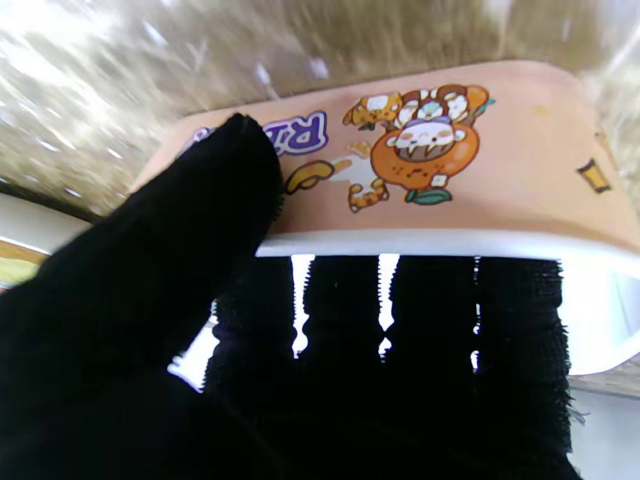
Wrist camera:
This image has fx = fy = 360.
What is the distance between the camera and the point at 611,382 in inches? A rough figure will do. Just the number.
16

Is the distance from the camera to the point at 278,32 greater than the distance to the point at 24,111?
No.

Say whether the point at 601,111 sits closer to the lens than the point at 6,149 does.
Yes.

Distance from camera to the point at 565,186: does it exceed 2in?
Yes.

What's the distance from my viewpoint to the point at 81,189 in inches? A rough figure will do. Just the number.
8

